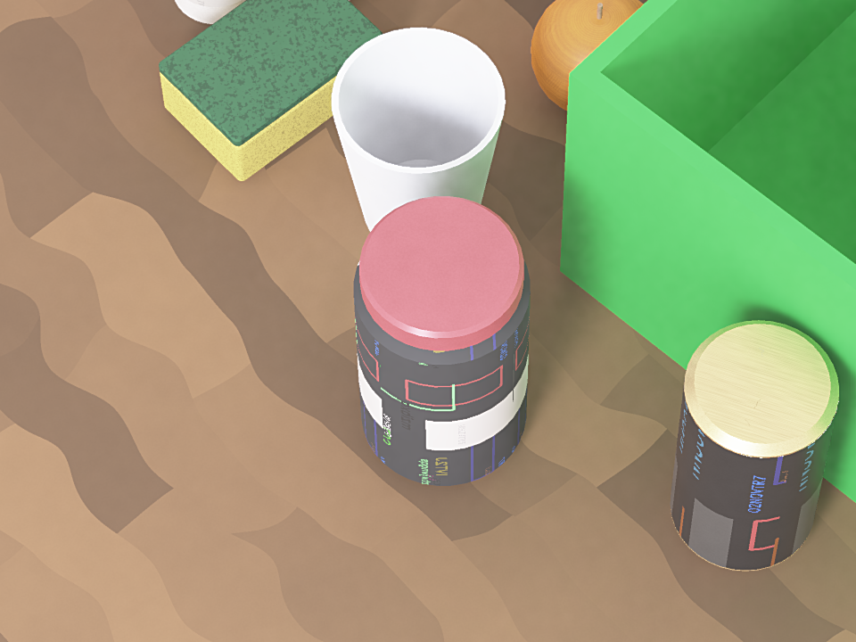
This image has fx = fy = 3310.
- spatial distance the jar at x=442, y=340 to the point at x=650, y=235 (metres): 0.13
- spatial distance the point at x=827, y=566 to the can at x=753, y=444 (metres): 0.13
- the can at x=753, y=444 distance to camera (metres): 1.40
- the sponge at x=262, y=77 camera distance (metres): 1.59
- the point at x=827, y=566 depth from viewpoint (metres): 1.50
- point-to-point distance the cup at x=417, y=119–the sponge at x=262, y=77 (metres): 0.08
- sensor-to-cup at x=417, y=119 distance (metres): 1.58
